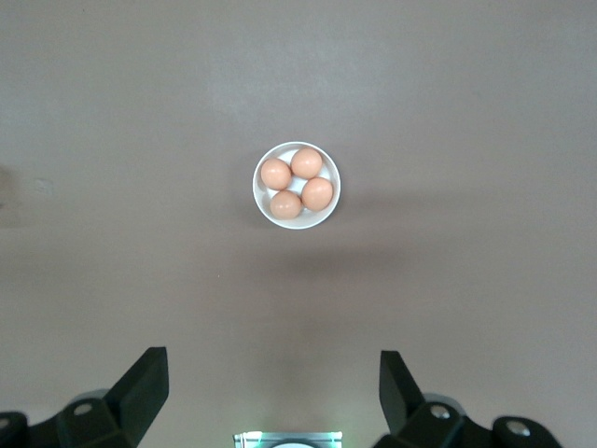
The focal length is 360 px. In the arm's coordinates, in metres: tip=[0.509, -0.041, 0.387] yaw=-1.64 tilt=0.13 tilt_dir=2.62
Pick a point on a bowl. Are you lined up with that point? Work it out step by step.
Bowl: pixel (310, 218)
Spot straight below the gripper: (304, 209)
Offset right in the image: about 0.008 m
Offset up in the image: about -0.011 m
Image right, in the arm's axes = (cos(yaw), sin(yaw)) = (cos(-1.64), sin(-1.64)) = (-0.069, -0.998)
Image up, in the arm's axes = (-sin(yaw), cos(yaw)) = (0.998, -0.069)
Move = offset right * image right + offset up * image up = 0.008 * (-0.069, -0.998) + (-0.011) * (0.998, -0.069) = (-0.012, -0.007) m
New position = tip + move = (0.509, -0.041) + (-0.012, -0.007) = (0.497, -0.048) m
Distance to move = sqrt((-0.012)^2 + (-0.007)^2) = 0.014 m
Lined up (within 0.02 m)? 0.014 < 0.02, so yes
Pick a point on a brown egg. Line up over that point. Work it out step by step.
Brown egg: pixel (318, 190)
Spot straight below the gripper: (304, 209)
Offset right in the image: about 0.020 m
Offset up in the image: about 0.030 m
Image right, in the arm's axes = (cos(yaw), sin(yaw)) = (cos(-1.64), sin(-1.64)) = (-0.069, -0.998)
Image up, in the arm's axes = (-sin(yaw), cos(yaw)) = (0.998, -0.069)
Move = offset right * image right + offset up * image up = 0.020 * (-0.069, -0.998) + 0.030 * (0.998, -0.069) = (0.029, -0.022) m
New position = tip + move = (0.509, -0.041) + (0.029, -0.022) = (0.538, -0.063) m
Distance to move = sqrt(0.029^2 + (-0.022)^2) = 0.036 m
Lined up before the move (within 0.02 m)? 0.036 >= 0.02, so no
